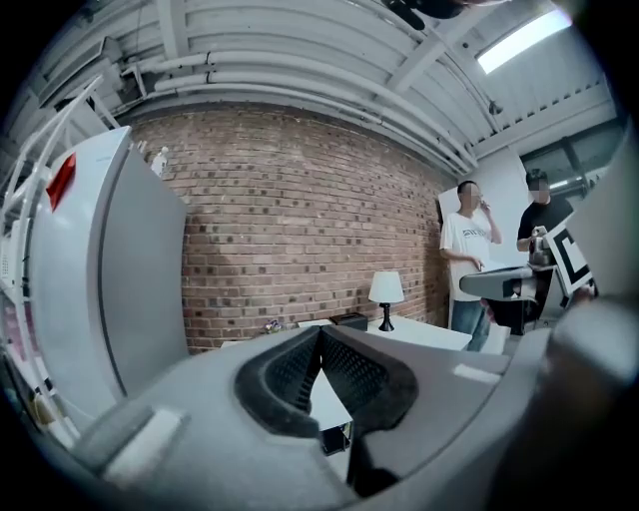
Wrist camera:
Prompt: Estimate the distance from the camera to the spot at (348, 319). Round it. Tell me briefly.
Response: Somewhere near 85 centimeters.

Prompt: What's the distance from my viewpoint to the spot at (410, 128)? Round it. Tell me briefly.
Response: Close to 123 centimeters.

Prompt: which one closer to camera, the spot at (361, 299) or the spot at (288, 266)? Tell me briefly.
Response: The spot at (288, 266) is the nearer one.

Prompt: Not the pixel distance, the real one: how far is the spot at (288, 266) from the spot at (340, 350)? Round it. Tell me briefly.
Response: 83 centimeters

Prompt: What distance is the spot at (340, 350) from the camera at? Round it. Tell me briefly.
Response: 8 centimeters.

Prompt: Say whether the spot at (352, 354) is located less than 18 centimeters from the camera that shot this. True or false?
Response: true

Prompt: What's the camera depth reading for the spot at (435, 173)? Round it. Tell me briefly.
Response: I'd say 173 centimeters.

